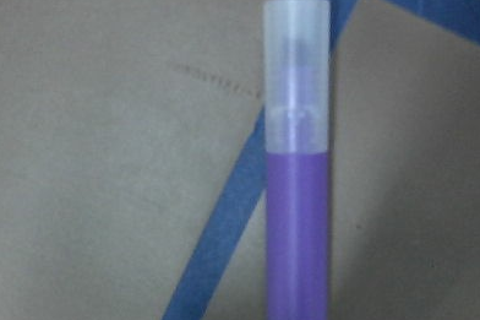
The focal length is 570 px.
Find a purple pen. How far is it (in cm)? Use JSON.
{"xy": [295, 19], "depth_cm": 13.6}
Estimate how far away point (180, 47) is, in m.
0.15
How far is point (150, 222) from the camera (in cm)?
15.9
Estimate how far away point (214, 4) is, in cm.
14.6
